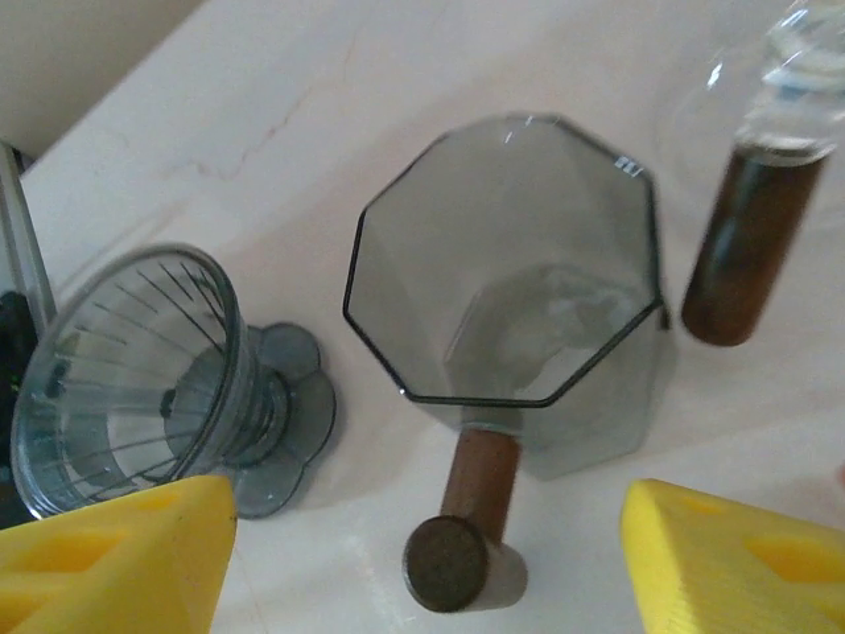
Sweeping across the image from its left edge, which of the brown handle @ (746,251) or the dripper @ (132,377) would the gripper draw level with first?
the dripper

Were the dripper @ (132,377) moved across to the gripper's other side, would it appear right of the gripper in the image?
yes

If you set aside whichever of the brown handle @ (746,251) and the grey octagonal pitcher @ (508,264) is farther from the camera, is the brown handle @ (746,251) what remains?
yes

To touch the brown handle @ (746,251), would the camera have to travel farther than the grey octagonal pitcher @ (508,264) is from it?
no

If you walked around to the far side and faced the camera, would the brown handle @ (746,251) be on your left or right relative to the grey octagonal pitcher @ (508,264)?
left

